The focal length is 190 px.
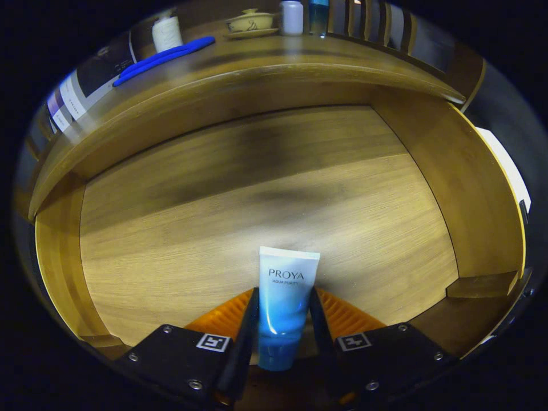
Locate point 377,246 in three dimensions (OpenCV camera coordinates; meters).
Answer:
(0.095, 0.043, 0.150)

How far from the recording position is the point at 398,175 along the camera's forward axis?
6.89 inches

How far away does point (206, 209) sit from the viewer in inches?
7.04

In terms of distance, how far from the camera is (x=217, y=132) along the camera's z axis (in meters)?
0.216

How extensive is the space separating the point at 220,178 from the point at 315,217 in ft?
0.351

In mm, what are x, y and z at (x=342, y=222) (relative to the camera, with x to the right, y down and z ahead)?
(62, 18, 163)

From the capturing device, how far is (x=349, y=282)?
0.142m

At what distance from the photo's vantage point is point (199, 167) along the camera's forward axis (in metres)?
0.198

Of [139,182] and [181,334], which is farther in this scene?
[139,182]

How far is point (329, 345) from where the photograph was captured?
62 millimetres

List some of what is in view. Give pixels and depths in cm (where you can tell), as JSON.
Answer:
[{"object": "white bottle", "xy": [167, 32]}, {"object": "white jar", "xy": [291, 17]}, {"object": "blue bottle", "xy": [318, 15]}, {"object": "blue-and-white cosmetic tube", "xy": [282, 302], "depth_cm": 12.1}, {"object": "open wooden drawer", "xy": [267, 194], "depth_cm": 17.9}, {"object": "saucer", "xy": [253, 33]}]

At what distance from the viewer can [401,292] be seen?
130mm

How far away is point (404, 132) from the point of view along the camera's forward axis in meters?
0.177

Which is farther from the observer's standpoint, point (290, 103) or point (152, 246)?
point (290, 103)

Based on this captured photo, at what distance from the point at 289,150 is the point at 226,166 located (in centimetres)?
7.2

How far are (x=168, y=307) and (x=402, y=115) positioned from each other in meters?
0.370

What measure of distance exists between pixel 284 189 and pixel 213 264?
0.344ft

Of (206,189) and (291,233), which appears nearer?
(291,233)
